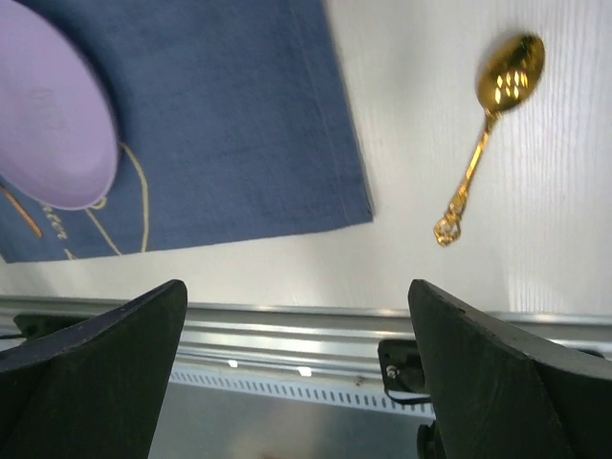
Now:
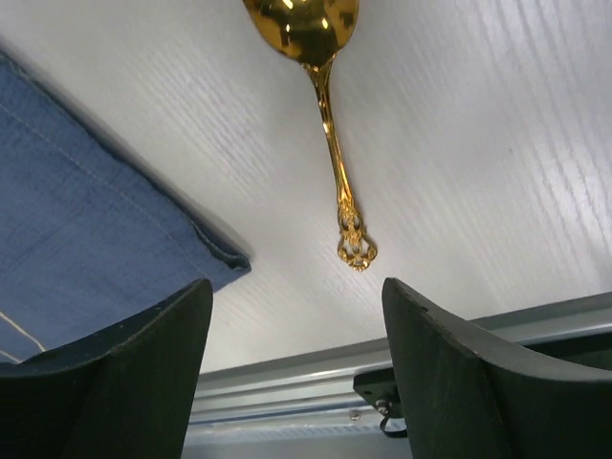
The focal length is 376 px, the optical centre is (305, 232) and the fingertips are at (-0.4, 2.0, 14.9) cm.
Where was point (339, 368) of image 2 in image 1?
[366, 330]
